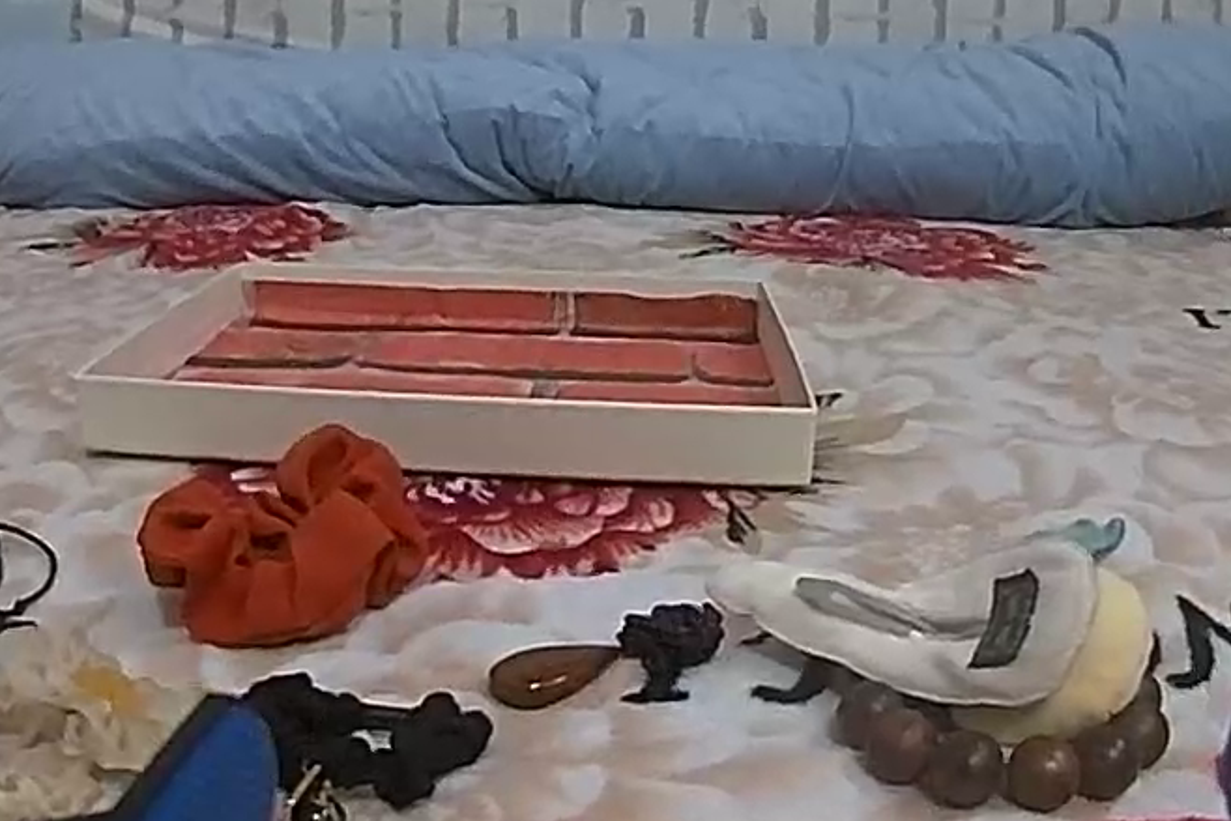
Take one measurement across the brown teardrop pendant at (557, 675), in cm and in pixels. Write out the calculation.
True size ≈ 3.7 cm
Endpoints: (487, 686), (609, 668)
Size in pixels = √((609 − 487)² + (686 − 668)²) = 123 px
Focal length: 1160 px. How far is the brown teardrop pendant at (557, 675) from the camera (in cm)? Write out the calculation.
Depth = focal length × true size / size in pixels = 1160 × 3.7 / 123 = 34.9 cm
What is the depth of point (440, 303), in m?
0.69
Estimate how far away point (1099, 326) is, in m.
0.75
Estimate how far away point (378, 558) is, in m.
0.36
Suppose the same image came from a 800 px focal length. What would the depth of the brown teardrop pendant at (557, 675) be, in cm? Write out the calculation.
Depth = focal length × true size / size in pixels = 800 × 3.7 / 123 = 24.1 cm
